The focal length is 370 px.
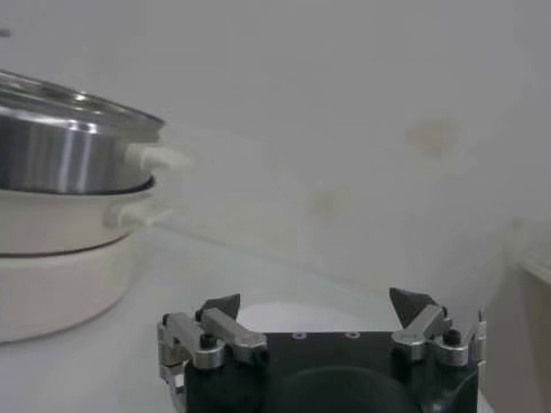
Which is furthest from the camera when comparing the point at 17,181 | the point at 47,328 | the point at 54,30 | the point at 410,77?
the point at 54,30

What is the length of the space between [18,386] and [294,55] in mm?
608

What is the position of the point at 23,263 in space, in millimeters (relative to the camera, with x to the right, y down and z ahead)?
(-214, 48, 327)

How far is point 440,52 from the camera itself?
637mm

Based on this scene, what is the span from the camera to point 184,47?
0.704 m

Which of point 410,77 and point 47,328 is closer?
point 47,328

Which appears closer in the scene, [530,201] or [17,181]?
[17,181]

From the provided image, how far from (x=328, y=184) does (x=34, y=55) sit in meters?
0.610

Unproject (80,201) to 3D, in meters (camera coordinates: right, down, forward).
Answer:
(-0.171, -0.004, 0.336)

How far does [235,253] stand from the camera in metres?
0.727

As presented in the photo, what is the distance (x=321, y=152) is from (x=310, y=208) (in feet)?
0.362

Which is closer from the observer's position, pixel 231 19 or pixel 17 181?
pixel 17 181

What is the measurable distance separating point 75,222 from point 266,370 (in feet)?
0.897

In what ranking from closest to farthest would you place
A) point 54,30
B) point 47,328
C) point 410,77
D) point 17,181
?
1. point 17,181
2. point 47,328
3. point 410,77
4. point 54,30

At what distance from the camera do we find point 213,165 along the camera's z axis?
73.0 cm

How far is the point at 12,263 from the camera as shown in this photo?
32.2cm

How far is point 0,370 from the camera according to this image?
12.66 inches

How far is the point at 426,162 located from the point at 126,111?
51.2 centimetres

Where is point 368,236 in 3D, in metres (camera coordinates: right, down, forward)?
(0.184, 0.058, 0.717)

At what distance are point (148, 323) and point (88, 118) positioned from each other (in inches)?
9.47

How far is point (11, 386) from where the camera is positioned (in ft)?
1.017

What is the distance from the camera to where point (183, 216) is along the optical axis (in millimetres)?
752

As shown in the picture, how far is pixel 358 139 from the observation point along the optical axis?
68.5 centimetres
